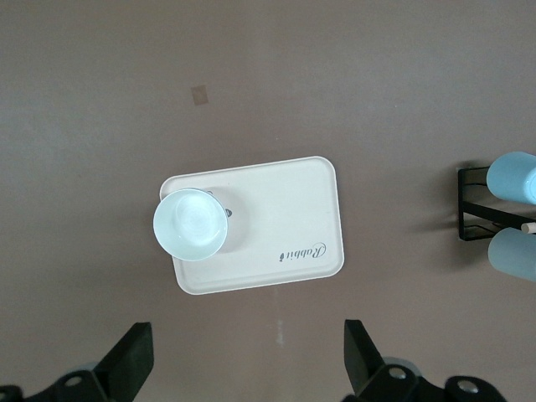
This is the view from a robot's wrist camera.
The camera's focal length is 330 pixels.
Query: The white tray at column 286, row 236 sideways from the fingers: how far (inches)? Answer in a sentence.
Result: That's 1.5 inches to the right.
Query: The white tray at column 286, row 236 — how far ahead of the fingertips along the approach axis (inches)? Tell me briefly.
Result: Approx. 16.6 inches.
